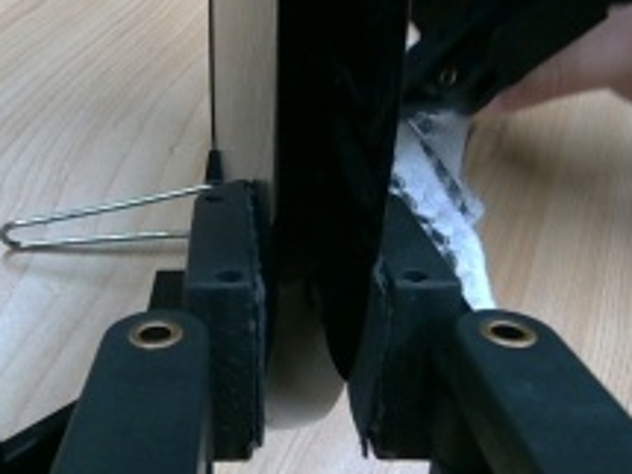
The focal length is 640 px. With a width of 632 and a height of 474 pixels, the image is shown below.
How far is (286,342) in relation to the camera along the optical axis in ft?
0.316

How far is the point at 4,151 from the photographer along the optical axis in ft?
0.755

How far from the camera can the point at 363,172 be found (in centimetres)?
8.1

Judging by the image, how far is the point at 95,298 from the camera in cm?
20.6

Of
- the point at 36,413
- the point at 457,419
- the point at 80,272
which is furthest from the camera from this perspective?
the point at 80,272

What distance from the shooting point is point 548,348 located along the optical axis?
76 mm

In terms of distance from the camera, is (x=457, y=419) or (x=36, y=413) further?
(x=36, y=413)

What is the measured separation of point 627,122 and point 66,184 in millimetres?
306

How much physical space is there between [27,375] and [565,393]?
0.163m

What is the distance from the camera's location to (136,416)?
0.061m

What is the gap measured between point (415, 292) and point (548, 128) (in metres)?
0.293

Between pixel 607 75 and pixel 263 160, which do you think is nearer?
pixel 263 160

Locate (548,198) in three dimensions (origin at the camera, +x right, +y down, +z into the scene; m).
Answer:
(0.107, -0.018, 0.311)

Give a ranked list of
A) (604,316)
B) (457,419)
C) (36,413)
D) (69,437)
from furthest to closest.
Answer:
(604,316), (36,413), (457,419), (69,437)

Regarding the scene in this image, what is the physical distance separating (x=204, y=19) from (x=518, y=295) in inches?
7.76

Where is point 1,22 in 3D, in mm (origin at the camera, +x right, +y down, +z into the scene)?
(-140, -95, 272)

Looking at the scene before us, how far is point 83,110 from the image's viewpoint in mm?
256

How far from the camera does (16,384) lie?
0.592 ft

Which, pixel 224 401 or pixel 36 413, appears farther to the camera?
pixel 36 413

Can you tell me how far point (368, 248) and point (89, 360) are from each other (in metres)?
0.136

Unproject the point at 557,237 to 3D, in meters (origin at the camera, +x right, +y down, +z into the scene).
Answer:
(0.106, 0.000, 0.296)

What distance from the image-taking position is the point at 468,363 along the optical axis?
0.073 meters

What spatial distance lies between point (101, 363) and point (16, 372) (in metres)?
0.134
